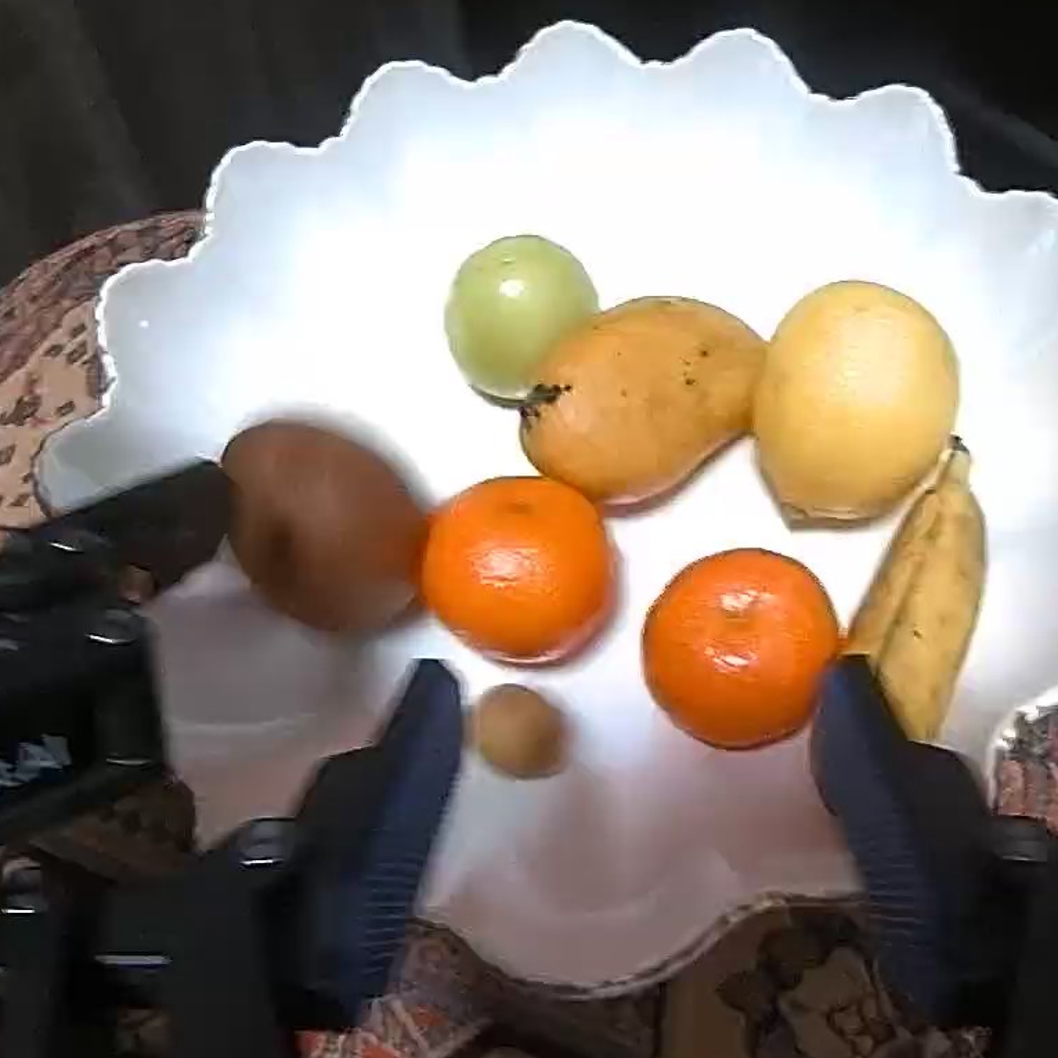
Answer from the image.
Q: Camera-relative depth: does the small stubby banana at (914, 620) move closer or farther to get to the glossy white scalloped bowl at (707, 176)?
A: farther
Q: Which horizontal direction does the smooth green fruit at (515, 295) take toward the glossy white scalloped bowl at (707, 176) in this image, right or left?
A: right
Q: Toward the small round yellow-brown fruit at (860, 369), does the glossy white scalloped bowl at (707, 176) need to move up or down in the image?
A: down
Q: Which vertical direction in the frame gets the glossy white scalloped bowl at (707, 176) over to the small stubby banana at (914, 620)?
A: down
